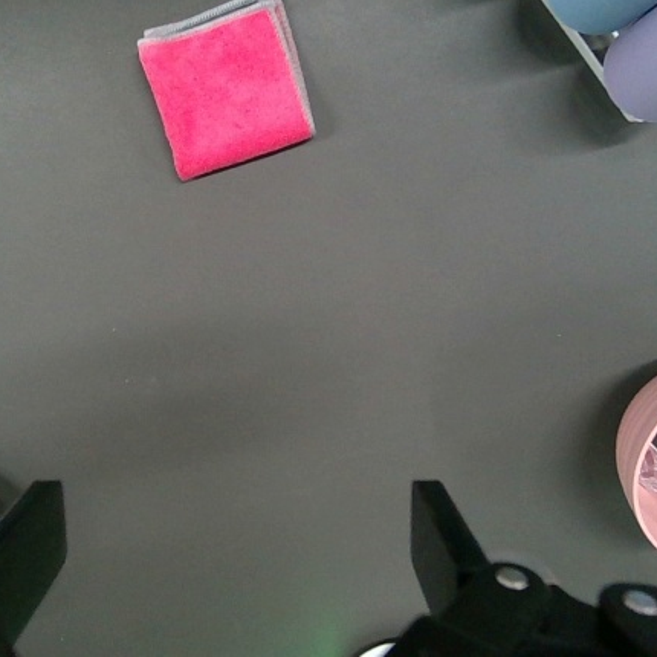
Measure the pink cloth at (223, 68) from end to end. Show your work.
Actual span ≈ 12.2 cm
Edge pixels: (205, 12), (252, 158)
Span in pixels = √((252 − 205)² + (158 − 12)²) = 153 px
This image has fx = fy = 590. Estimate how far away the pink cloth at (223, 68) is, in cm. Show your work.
Depth = focal length × actual span / span in pixels = 590 × 12.2 / 153 = 47.0 cm
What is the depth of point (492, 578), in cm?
10.6
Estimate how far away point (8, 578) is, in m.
0.12
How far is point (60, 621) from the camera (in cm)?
65.2
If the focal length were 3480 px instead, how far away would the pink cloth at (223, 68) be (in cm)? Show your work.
Depth = focal length × actual span / span in pixels = 3480 × 12.2 / 153 = 277.5 cm
